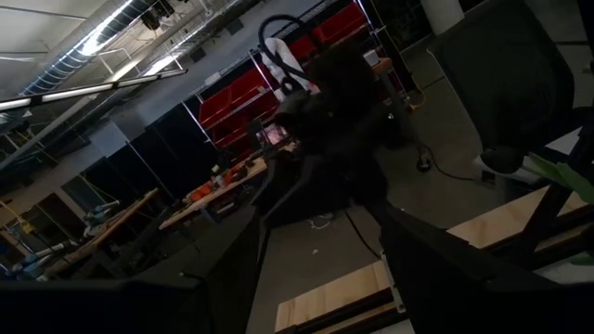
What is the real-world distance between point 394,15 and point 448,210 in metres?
3.78

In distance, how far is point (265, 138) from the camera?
9.878 feet

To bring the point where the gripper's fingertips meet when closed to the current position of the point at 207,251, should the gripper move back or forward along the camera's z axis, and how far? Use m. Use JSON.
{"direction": "back", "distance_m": 0.040}

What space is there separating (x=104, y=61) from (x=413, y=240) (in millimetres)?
4917

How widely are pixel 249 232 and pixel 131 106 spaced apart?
17.338ft

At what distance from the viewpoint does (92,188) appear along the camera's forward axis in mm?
4522

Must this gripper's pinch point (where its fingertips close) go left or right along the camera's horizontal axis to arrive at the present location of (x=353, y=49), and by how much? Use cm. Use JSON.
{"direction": "right", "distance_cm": 4.8}

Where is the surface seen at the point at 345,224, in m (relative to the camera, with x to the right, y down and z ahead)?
(0.398, 0.468, 2.556)

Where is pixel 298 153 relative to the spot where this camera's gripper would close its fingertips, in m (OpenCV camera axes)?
(-0.011, -0.037, 0.224)

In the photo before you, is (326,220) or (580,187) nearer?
(580,187)

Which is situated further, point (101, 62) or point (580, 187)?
point (101, 62)

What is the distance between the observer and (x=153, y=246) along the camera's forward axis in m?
3.46

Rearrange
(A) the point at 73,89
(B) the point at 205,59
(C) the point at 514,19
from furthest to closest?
(B) the point at 205,59 → (A) the point at 73,89 → (C) the point at 514,19

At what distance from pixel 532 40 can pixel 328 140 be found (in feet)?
4.47

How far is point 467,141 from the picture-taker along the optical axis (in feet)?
8.46

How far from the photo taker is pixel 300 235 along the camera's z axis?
285.6cm

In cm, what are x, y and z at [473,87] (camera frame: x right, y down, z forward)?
(67.9, -32.0, 115.7)

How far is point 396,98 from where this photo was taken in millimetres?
2463

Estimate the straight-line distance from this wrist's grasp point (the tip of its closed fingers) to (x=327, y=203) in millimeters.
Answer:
159

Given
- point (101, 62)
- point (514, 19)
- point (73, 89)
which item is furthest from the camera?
point (101, 62)

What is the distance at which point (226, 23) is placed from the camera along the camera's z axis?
4.49 meters

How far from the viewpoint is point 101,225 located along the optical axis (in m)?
3.35

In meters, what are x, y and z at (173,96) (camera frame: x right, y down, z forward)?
(-1.941, -1.141, 4.617)

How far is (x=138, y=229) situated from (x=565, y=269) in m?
3.74

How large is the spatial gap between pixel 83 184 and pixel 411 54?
5.53 m

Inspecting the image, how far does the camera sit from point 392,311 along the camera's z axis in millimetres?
593
